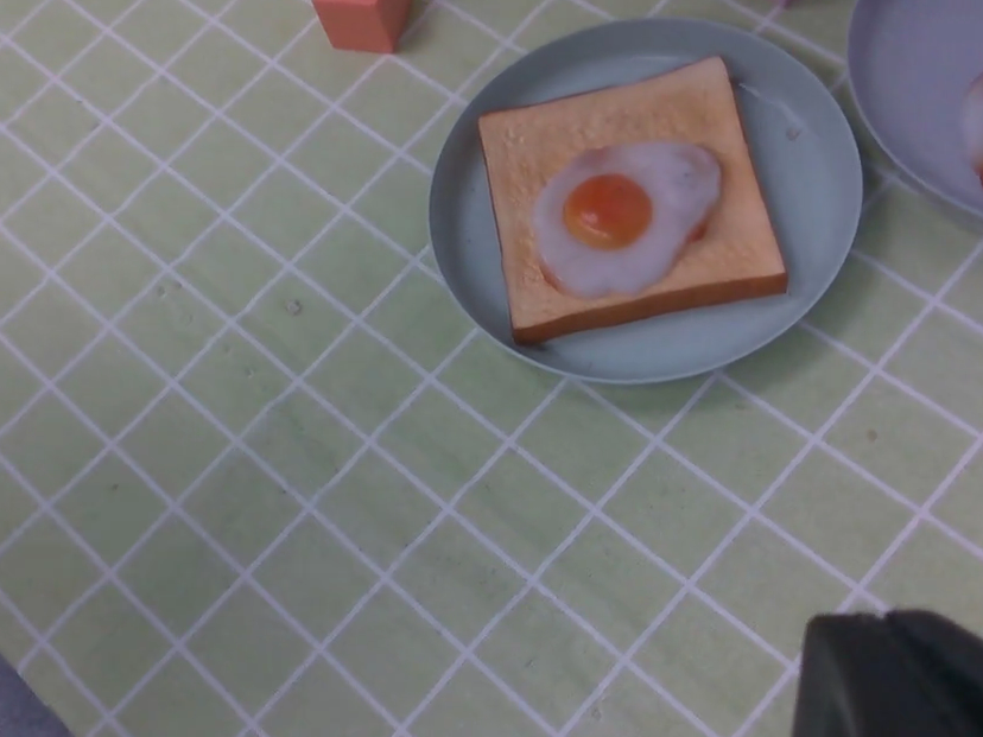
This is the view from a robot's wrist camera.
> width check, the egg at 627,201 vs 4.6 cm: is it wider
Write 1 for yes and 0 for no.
1
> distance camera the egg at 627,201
46.9 cm
